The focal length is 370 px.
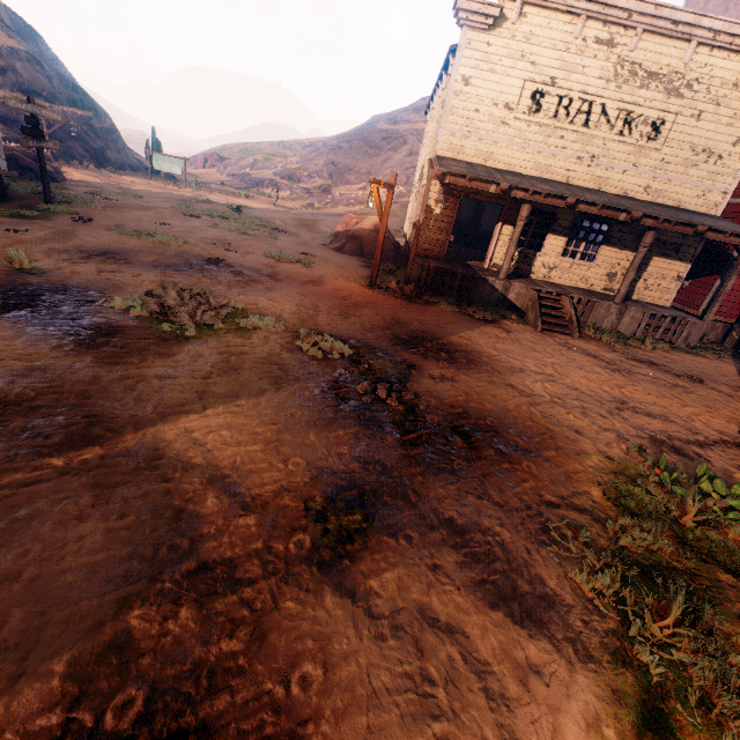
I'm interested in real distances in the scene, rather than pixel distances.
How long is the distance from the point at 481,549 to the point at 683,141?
15365 millimetres

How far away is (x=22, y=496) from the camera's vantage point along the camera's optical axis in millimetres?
3049

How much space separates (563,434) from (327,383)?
12.3 ft

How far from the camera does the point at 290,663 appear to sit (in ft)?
7.80

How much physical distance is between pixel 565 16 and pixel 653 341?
10263mm

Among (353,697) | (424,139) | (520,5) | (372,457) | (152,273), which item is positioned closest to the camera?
(353,697)

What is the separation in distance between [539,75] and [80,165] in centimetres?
3022

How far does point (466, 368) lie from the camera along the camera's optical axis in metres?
7.42

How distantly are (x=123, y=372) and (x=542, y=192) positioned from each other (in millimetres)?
11495

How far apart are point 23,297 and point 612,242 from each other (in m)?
16.5

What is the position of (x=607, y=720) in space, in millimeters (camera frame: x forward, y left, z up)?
(2412, -1549, -2288)

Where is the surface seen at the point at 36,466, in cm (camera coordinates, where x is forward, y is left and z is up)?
(336, 303, -88)

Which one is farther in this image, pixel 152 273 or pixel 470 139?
pixel 470 139

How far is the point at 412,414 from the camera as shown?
5430 mm

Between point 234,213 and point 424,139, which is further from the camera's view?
point 234,213

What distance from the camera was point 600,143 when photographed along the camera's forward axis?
39.6 ft

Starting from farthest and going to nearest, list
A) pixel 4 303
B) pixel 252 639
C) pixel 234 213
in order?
1. pixel 234 213
2. pixel 4 303
3. pixel 252 639

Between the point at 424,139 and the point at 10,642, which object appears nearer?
the point at 10,642

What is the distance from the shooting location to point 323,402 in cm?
523

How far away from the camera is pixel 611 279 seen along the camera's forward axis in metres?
13.9

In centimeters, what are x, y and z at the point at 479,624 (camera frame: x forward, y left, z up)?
(282, -83, -195)

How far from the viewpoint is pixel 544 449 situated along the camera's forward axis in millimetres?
5242

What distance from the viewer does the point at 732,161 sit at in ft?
39.7
